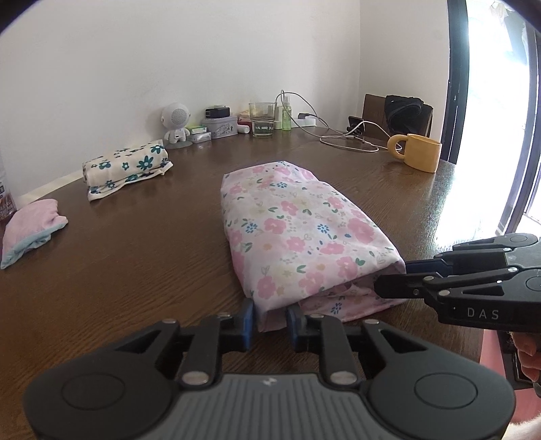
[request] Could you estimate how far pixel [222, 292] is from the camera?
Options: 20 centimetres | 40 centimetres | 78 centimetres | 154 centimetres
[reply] 20 centimetres
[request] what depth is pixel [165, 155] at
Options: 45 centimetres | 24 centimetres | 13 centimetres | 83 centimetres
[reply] 45 centimetres
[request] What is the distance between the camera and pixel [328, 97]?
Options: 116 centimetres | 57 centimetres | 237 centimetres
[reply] 116 centimetres
